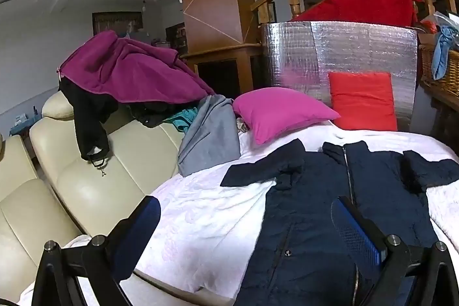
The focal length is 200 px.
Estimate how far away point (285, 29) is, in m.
1.053
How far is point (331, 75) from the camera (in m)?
1.068
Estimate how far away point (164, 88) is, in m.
0.695
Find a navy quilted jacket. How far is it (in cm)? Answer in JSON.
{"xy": [302, 284], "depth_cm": 29.8}
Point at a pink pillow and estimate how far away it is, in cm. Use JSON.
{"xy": [271, 111], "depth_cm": 77.3}
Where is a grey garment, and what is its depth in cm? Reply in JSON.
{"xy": [209, 143], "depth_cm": 80.6}
